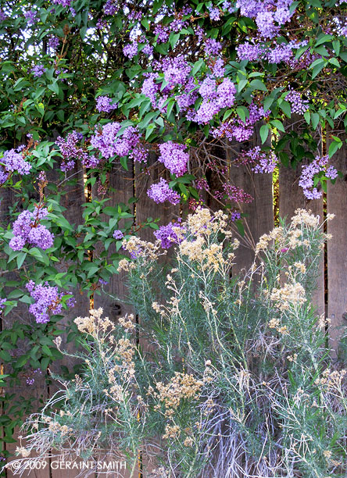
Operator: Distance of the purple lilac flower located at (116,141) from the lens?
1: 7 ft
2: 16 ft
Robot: 1
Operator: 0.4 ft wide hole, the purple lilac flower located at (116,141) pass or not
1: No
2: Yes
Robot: 2
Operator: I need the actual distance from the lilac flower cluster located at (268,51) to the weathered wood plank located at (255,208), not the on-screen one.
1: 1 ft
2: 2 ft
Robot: 2
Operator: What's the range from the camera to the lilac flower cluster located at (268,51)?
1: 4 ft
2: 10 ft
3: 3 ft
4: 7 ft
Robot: 4
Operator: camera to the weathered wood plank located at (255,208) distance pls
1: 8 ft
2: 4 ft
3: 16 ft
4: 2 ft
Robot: 1
